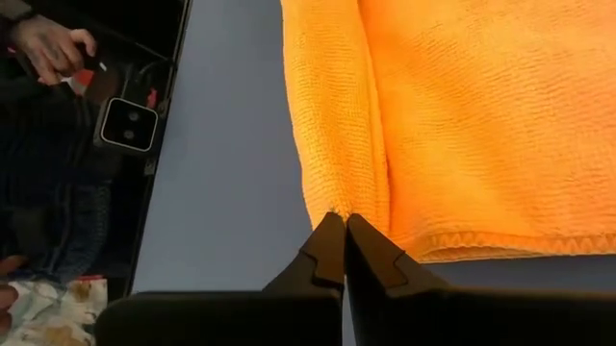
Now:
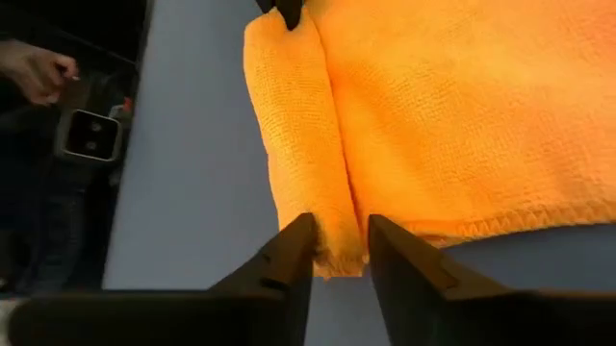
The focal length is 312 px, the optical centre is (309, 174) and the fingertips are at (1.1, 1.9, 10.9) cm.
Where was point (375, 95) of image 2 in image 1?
[446, 82]
